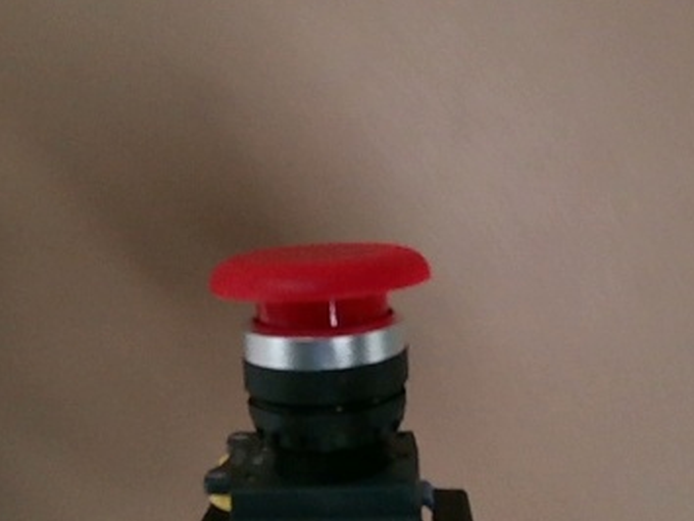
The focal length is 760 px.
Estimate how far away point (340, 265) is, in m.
0.127
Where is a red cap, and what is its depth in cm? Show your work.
Pixel: (320, 273)
Opposite edges: (216, 295), (412, 285)
Apparent span = √((412 − 216)² + (295 − 285)²) = 196 px
Actual span ≈ 3.4 cm
Distance from the camera = focal length × actual span / apparent span = 760 × 3.4 / 196 = 13.2 cm
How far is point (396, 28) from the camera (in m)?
0.318
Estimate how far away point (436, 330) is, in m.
0.340
